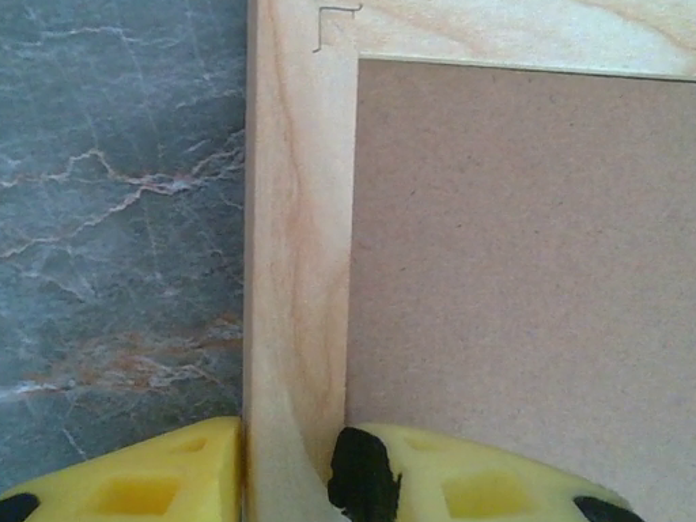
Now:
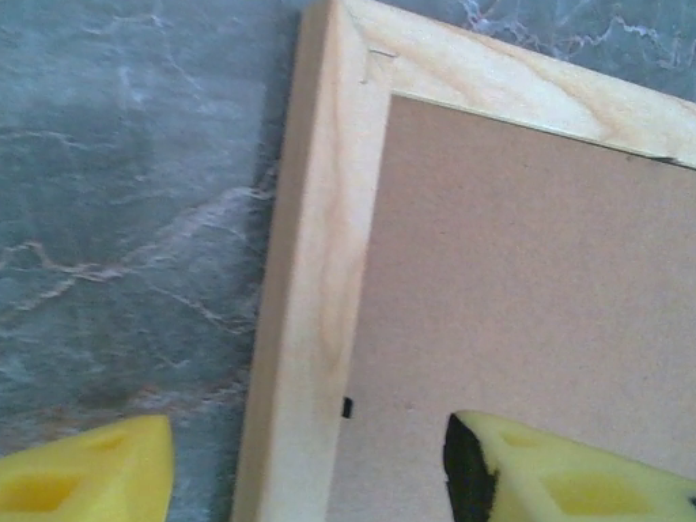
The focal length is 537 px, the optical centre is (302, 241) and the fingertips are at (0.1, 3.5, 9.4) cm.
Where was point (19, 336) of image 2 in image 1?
[87, 254]
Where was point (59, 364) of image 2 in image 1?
[129, 286]
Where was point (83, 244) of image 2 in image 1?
[149, 151]
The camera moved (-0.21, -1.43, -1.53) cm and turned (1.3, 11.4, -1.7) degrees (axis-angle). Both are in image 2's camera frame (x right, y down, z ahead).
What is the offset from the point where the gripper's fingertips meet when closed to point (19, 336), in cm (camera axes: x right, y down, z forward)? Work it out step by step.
In image 1: (87, 254)
Lens distortion: small
Without the rotation = (87, 254) rotated by (-1.3, -11.4, 1.7) degrees = (-50, 260)
Parallax in y = 260 - 336 = -76 px
Pixels from centre = 260 - 241 = 19 px
Depth = (focal length * move down - pixels from centre * move ahead) / parallax = (537 * (-1.43) - 19 * (-1.53)) / (-76) = (-767.91 - (-29.07)) / (-76) = -738.84 / (-76) = 9.7 cm
Right of the camera = (x - centre x) * depth / focal length = (19 - 302) * 9.7 / 537 = -5.1 cm
Down from the camera = (y - centre y) * depth / focal length = (336 - 241) * 9.7 / 537 = 1.7 cm
From the fingertips = (right, down, depth) - fingertips = (-5.1, 1.7, 9.7) - (0.1, 3.5, 9.4) = (-5.2, -1.8, 0.3) cm
Would closing now pinch that exact spot? no
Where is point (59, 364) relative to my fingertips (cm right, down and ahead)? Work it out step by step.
In image 1: (129, 286)
Lens distortion: small
Without the rotation = (129, 286) rotated by (-1.3, -11.4, 1.7) degrees = (-1, 296)
Parallax in y = 296 - 364 = -68 px
Pixels from centre = 296 - 241 = 55 px
Depth = (focal length * move down - pixels from centre * move ahead) / parallax = (537 * (-1.43) - 55 * (-1.53)) / (-68) = (-767.91 - (-84.15)) / (-68) = -683.76 / (-68) = 10.1 cm
Right of the camera = (x - centre x) * depth / focal length = (59 - 302) * 10.1 / 537 = -4.6 cm
Down from the camera = (y - centre y) * depth / focal length = (364 - 241) * 10.1 / 537 = 2.3 cm
From the fingertips = (right, down, depth) - fingertips = (-4.6, 2.3, 10.1) - (0.1, 3.5, 9.4) = (-4.7, -1.2, 0.7) cm
Would closing now pinch that exact spot? maybe
